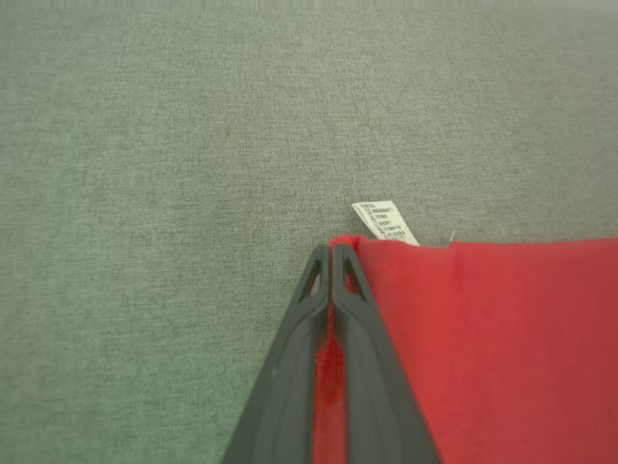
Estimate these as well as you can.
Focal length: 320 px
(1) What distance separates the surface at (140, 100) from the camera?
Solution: 13.9 centimetres
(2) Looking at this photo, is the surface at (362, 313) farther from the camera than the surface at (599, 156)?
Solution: no
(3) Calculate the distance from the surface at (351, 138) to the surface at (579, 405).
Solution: 14.8 centimetres
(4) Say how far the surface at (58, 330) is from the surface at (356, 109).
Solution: 14.8 centimetres
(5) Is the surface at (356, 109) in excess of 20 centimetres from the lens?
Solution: no
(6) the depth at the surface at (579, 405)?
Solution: 11.4 centimetres
